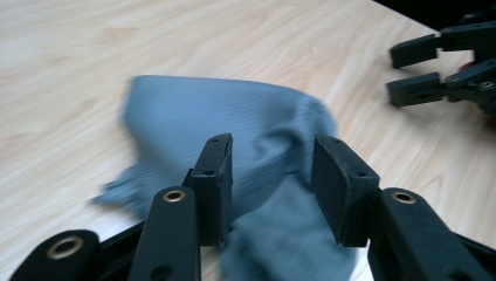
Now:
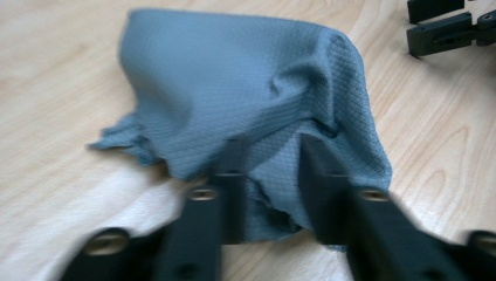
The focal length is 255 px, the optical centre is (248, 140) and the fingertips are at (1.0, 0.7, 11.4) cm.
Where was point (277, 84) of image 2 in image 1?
[262, 145]
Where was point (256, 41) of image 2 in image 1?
[243, 104]
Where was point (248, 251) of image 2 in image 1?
out of view
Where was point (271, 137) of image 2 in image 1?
[258, 192]
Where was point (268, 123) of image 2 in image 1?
[253, 183]
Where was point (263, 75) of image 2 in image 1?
[249, 135]
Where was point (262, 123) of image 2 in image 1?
[247, 183]
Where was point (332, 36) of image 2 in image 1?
[309, 103]
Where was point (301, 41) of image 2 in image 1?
[282, 106]
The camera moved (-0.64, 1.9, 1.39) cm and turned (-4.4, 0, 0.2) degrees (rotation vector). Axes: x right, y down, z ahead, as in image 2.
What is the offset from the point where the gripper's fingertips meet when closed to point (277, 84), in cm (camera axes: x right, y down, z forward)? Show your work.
Same point in image 1: (262, 145)
Lens distortion: small
Without the rotation = (262, 145) rotated by (4.4, 0, -0.2) degrees = (262, 125)
Shift in y = 125 - 84 = 41 px
Pixels from centre = 125 - 140 = -15 px
Depth = (focal length * move down - pixels from centre * move ahead) / shift = (255 * 1.9 - (-15) * 1.39) / 41 = (484.5 - (-20.85)) / 41 = 505.35 / 41 = 12.3 cm
Right of the camera = (x - centre x) * depth / focal length = (277 - 248) * 12.3 / 255 = 1.4 cm
Down from the camera = (y - centre y) * depth / focal length = (84 - 140) * 12.3 / 255 = -2.7 cm
From the fingertips = (right, down, depth) - fingertips = (1.4, -2.7, 12.3) - (1.0, 0.7, 11.4) = (0.4, -3.4, 0.9) cm
Would closing now pinch that exact spot? no
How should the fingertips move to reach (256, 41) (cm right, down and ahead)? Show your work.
Same point in image 1: (243, 104)
Lens distortion: small
Without the rotation = (243, 104) rotated by (4.4, 0, -0.2) degrees = (243, 84)
Shift in y = 84 - 41 = 43 px
Pixels from centre = 84 - 140 = -56 px
Depth = (focal length * move down - pixels from centre * move ahead) / shift = (255 * 1.9 - (-56) * 1.39) / 43 = (484.5 - (-77.84)) / 43 = 562.34 / 43 = 13.1 cm
Right of the camera = (x - centre x) * depth / focal length = (256 - 248) * 13.1 / 255 = 0.4 cm
Down from the camera = (y - centre y) * depth / focal length = (41 - 140) * 13.1 / 255 = -5.1 cm
From the fingertips = (right, down, depth) - fingertips = (0.4, -5.1, 13.1) - (1.0, 0.7, 11.4) = (-0.6, -5.8, 1.7) cm
Would closing now pinch that exact spot? no
